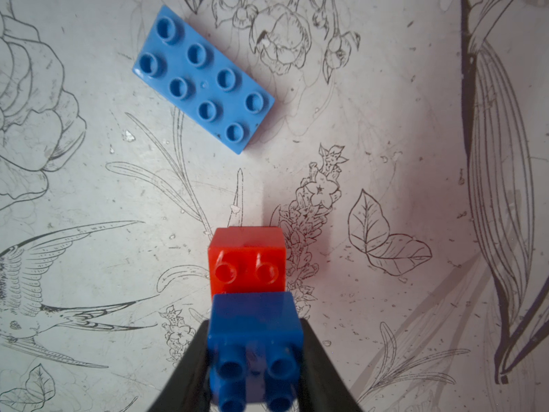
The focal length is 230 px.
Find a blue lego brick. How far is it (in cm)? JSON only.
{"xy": [180, 65], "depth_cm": 11.0}
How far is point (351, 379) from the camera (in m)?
0.186
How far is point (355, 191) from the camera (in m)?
0.143
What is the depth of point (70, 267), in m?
0.165
